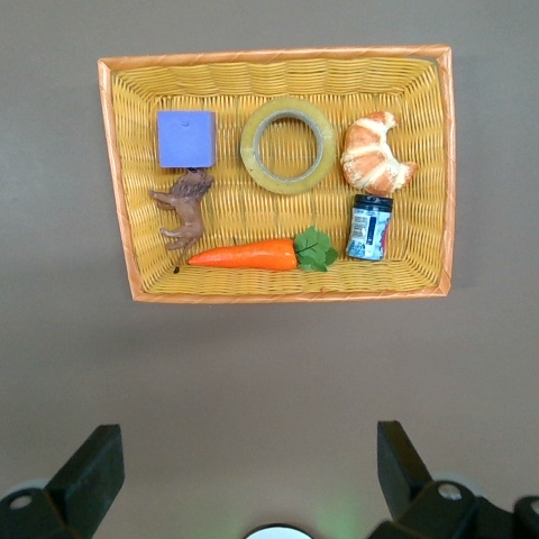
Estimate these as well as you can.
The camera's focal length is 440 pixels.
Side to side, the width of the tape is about 11.4 cm.
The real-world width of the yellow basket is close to 39.6 cm.
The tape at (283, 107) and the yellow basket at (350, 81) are 8.4 cm apart.
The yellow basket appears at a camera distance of 51.0 cm.
